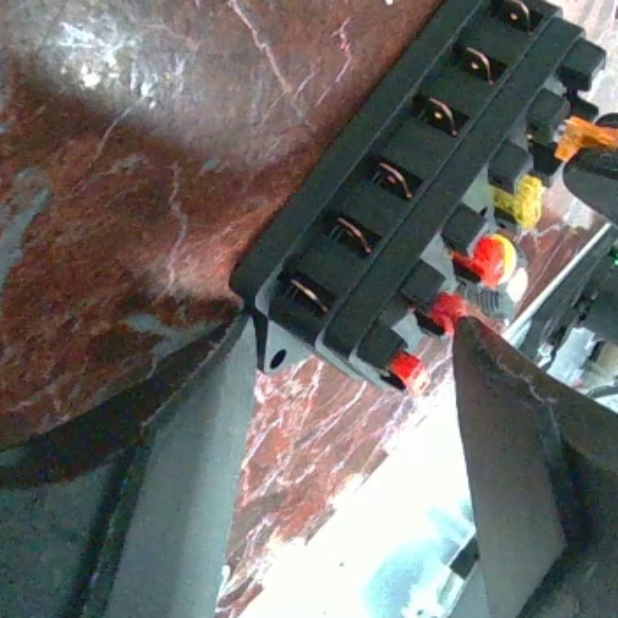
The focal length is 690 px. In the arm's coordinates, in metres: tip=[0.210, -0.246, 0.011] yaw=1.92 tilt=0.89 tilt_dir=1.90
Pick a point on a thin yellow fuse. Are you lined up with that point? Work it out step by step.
Thin yellow fuse: pixel (523, 205)
Spot straight below the gripper: (327, 320)
Error right in the picture ≈ 0.044 m
Error up in the picture ≈ 0.013 m
Picture right, in the arm's axes = (cos(yaw), sin(yaw)) = (cos(1.92), sin(1.92)) = (-0.342, 0.940)
Picture up, in the arm's axes = (-sin(yaw), cos(yaw)) = (-0.940, -0.342)
Move = error right * picture right + error up * picture up = 0.044 * (-0.342, 0.940) + 0.013 * (-0.940, -0.342) = (-0.027, 0.037) m
Goal = tip + move = (0.210, -0.246) + (-0.027, 0.037) = (0.183, -0.209) m
Distance to move = sqrt((-0.027)^2 + 0.037^2) = 0.046 m
Lined up (within 0.02 m)? 0.046 >= 0.02, so no
